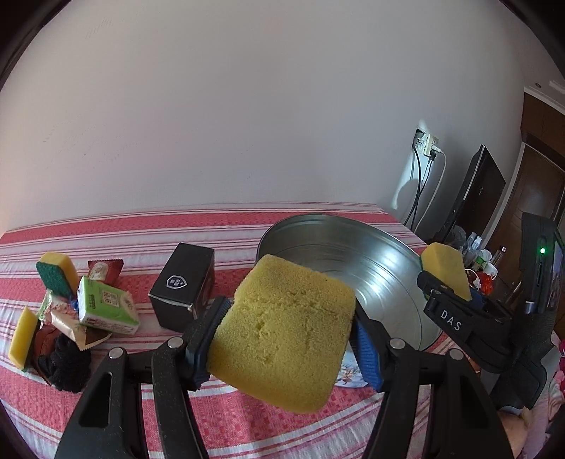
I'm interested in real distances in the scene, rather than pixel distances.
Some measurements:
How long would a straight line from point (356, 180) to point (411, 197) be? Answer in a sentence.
In the real scene, point (356, 180) and point (411, 197) are separated by 31.3 cm, point to point.
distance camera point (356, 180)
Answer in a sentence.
From the viewpoint of this photo, point (356, 180) is 56.1 cm away.
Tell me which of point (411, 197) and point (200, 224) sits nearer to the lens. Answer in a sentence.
Between point (411, 197) and point (200, 224), the one closer to the camera is point (200, 224).
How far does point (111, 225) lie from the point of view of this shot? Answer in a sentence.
From where the picture was taken, point (111, 225) is about 30.6 cm away.
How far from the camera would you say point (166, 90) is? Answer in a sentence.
The z-distance from the camera to point (166, 90) is 26.6 cm.
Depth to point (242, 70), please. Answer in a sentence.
The camera sees point (242, 70) at a depth of 29.4 cm.
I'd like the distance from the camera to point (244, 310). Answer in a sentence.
The camera sees point (244, 310) at a depth of 8.6 cm.
